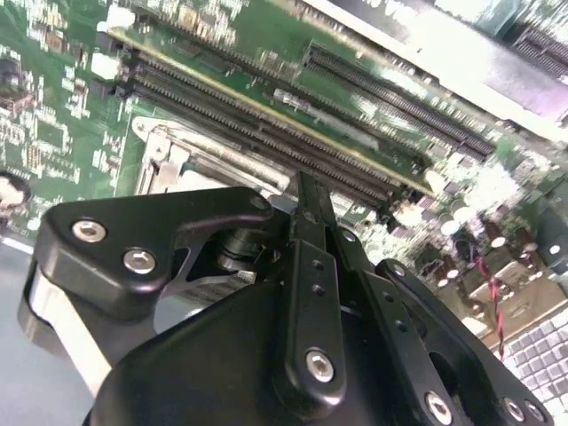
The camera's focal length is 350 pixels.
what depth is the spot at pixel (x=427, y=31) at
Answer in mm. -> 75 millimetres
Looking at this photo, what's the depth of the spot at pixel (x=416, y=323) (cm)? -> 10.6 centimetres
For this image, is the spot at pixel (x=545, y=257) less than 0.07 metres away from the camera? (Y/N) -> N
